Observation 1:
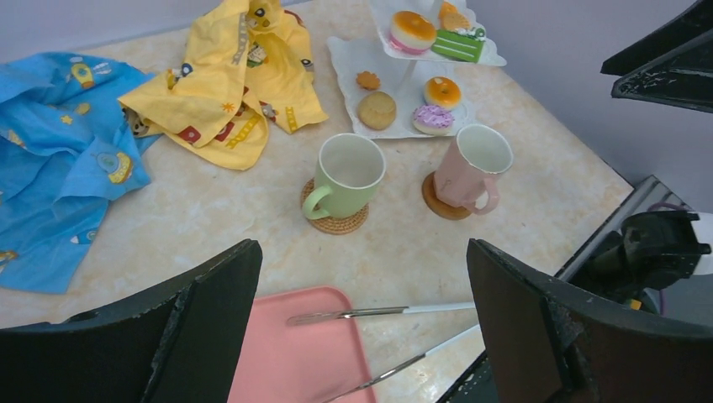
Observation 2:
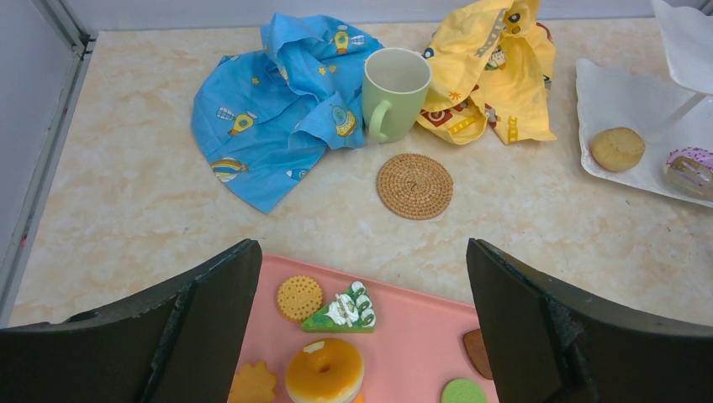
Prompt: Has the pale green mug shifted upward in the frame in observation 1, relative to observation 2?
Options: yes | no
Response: no

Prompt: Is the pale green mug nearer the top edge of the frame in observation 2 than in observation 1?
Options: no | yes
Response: yes

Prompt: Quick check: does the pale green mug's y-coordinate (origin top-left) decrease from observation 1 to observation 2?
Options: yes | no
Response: yes

